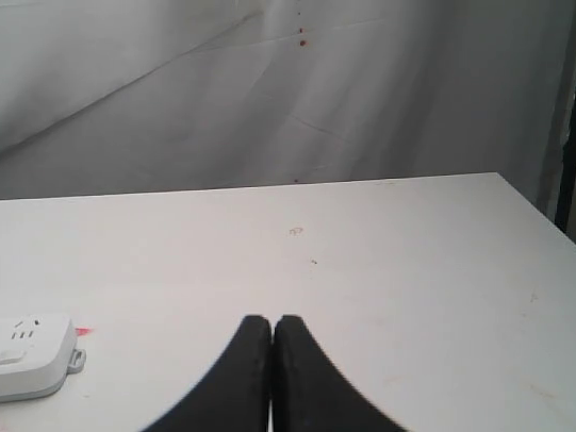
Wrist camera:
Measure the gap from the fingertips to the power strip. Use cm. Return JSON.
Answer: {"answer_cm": 31.4}
